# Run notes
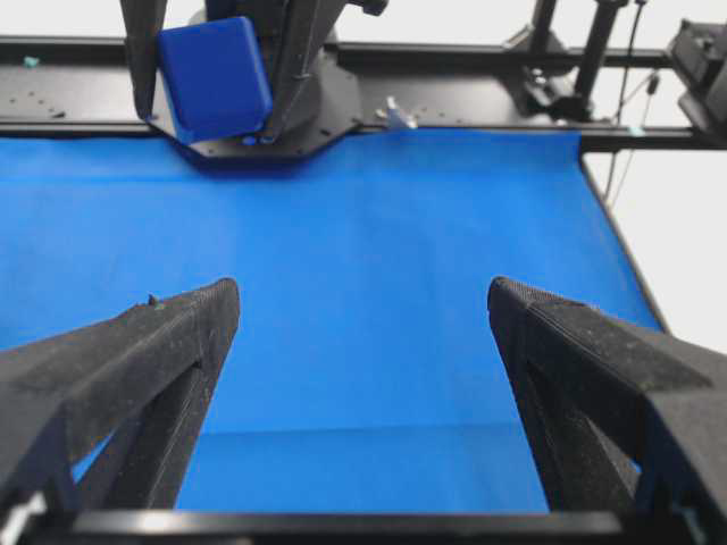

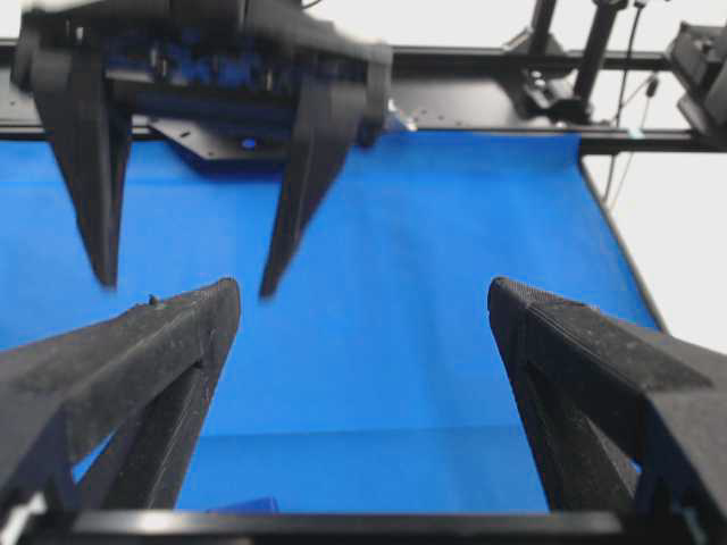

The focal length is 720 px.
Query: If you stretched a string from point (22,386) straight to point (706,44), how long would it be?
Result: 88.6 cm
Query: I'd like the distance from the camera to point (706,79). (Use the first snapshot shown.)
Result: 79.5 cm
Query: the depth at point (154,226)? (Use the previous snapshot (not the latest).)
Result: 60.4 cm
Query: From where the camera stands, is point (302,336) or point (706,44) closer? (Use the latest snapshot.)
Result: Point (302,336)
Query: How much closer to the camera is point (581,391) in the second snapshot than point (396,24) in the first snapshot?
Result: 80.7 cm
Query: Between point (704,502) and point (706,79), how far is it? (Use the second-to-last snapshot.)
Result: 82.7 cm
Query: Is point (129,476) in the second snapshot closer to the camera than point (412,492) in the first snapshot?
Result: Yes
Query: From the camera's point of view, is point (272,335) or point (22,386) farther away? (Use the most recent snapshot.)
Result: Point (272,335)
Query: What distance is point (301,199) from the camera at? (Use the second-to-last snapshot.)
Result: 64.0 cm
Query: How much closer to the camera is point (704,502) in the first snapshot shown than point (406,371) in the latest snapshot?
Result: 43.2 cm
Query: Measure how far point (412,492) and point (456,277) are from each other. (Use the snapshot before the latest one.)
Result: 19.6 cm
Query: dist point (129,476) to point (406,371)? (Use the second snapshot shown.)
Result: 39.9 cm
